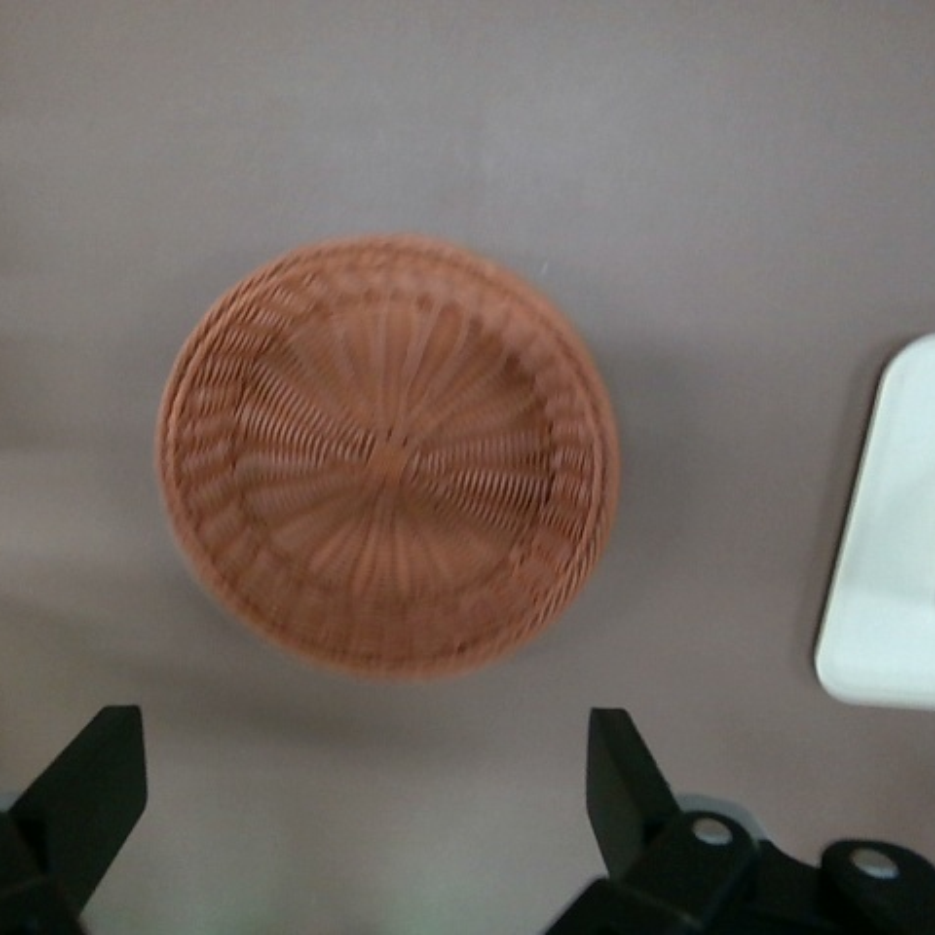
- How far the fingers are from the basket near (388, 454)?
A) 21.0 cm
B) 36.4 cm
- B
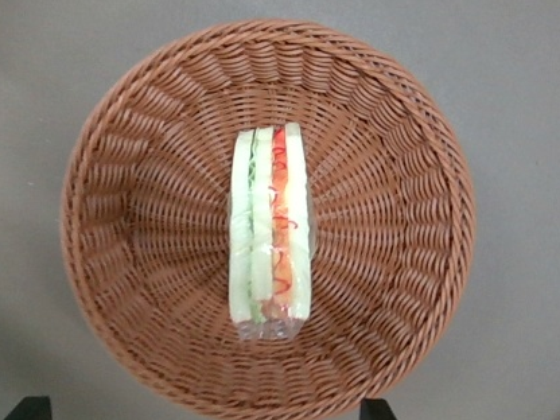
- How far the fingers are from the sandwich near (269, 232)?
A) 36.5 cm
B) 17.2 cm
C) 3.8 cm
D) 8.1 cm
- B
